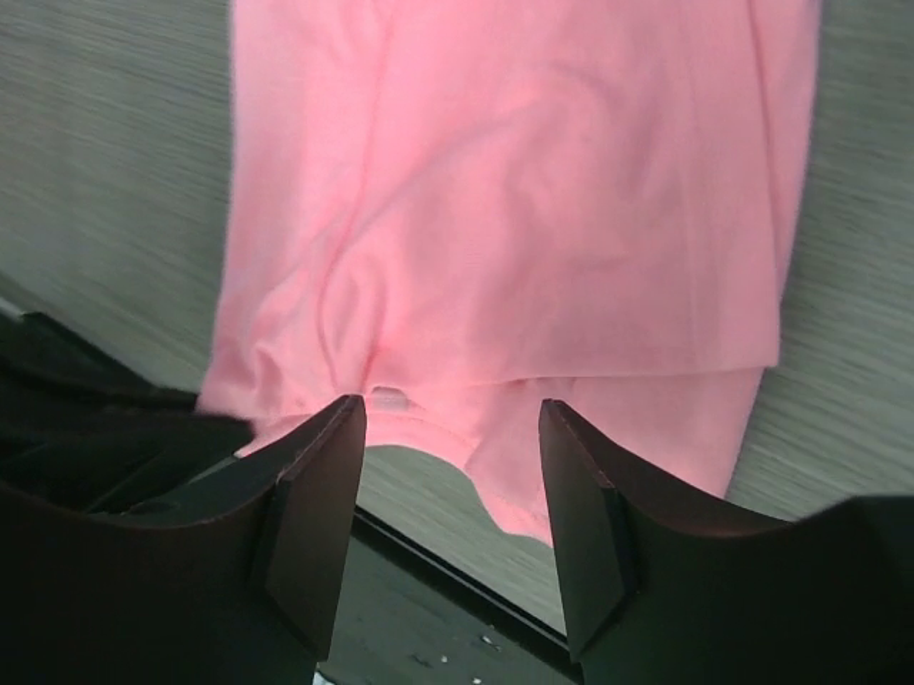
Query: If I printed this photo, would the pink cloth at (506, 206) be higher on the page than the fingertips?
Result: Yes.
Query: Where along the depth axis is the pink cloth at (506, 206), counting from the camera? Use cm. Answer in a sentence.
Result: Along the camera's viewing axis, the pink cloth is 19.9 cm out.
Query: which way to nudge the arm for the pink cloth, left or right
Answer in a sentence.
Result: For alignment with the pink cloth, the direction of travel is right.
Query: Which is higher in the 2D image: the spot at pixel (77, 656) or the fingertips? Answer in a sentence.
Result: In the 2D image, the fingertips appear higher than the spot at pixel (77, 656).
